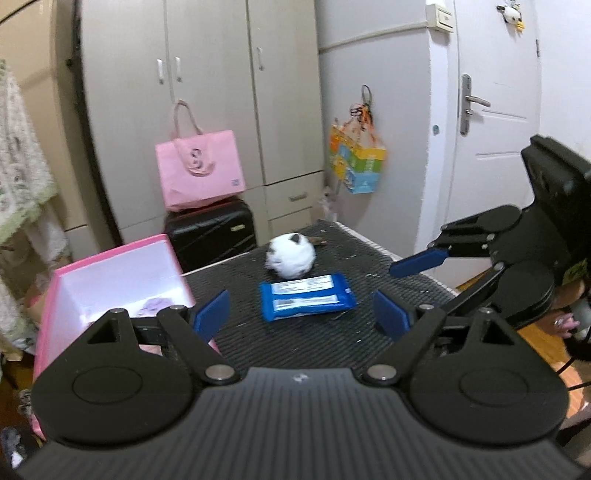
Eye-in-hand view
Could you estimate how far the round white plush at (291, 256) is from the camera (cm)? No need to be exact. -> I'd say 43 cm.
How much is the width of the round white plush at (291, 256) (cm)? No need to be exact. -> Maybe 8 cm.
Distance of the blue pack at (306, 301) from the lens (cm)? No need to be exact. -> It's 38 cm away.
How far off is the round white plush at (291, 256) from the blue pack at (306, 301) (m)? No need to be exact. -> I'd say 0.08 m.
